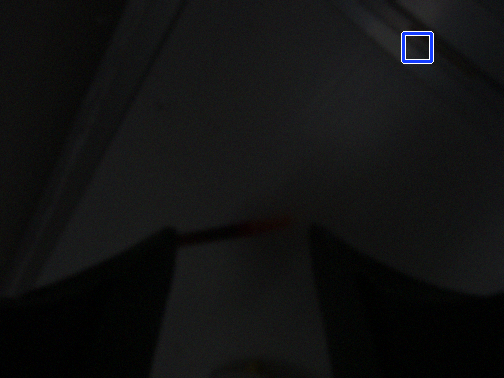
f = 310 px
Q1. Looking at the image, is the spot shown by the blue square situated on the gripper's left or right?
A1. Right

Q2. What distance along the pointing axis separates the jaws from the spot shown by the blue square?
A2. 8.0cm

